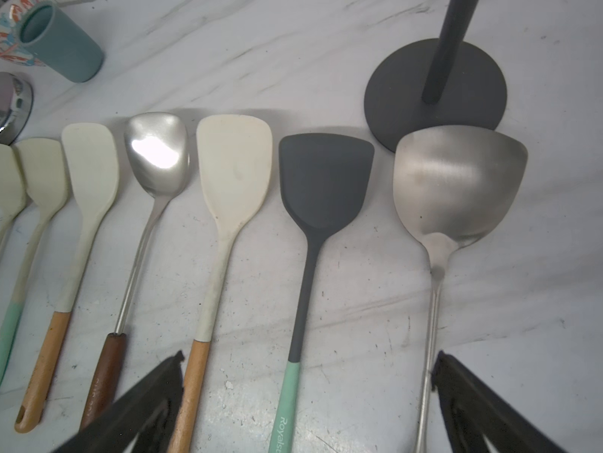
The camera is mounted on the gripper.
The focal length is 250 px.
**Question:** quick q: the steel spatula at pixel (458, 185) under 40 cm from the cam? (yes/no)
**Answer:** yes

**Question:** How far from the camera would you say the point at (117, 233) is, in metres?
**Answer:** about 0.339 m

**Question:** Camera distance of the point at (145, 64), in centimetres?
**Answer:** about 39.9 cm

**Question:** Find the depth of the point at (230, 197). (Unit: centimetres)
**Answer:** about 29.4 cm

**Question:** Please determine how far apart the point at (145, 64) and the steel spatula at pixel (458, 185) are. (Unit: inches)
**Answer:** about 18.4 in

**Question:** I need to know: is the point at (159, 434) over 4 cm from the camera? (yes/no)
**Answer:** yes

